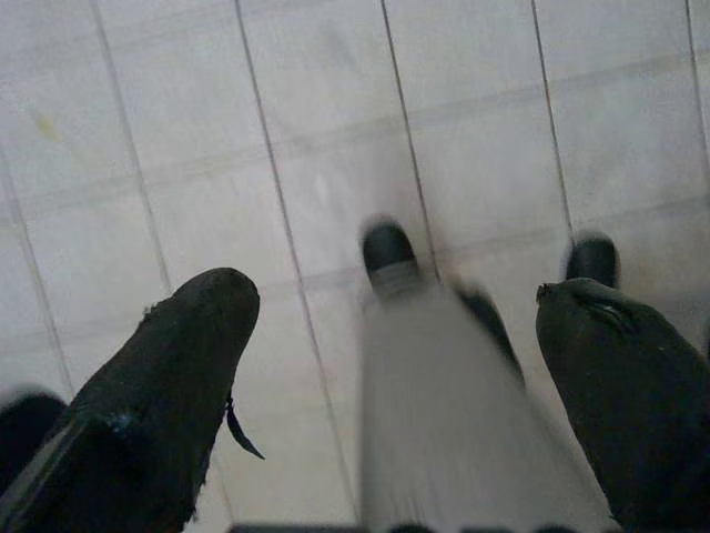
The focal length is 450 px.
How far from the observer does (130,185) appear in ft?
2.093

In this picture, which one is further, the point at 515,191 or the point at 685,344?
the point at 515,191

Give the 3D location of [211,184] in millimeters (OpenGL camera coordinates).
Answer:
(-205, 113, -631)

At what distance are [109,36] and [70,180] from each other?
20.6cm

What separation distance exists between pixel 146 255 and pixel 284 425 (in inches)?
12.62

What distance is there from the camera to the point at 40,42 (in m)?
0.603

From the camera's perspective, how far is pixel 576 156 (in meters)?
0.603

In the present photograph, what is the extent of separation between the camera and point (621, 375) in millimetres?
73

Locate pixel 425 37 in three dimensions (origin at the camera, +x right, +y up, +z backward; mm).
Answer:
(88, 299, -588)

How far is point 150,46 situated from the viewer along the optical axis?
60.9 cm

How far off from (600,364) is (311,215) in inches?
22.37

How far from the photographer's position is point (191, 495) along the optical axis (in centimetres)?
7.3

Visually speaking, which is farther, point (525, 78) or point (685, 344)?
point (525, 78)

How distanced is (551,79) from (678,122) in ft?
0.581

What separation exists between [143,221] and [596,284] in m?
0.661

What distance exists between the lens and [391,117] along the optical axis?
23.77 inches

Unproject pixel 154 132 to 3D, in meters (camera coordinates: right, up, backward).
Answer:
(-0.283, 0.185, -0.625)

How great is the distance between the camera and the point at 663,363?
6.6cm

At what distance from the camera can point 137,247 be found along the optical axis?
2.132 feet

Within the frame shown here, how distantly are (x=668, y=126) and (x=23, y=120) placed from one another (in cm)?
87.5

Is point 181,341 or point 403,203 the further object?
point 403,203
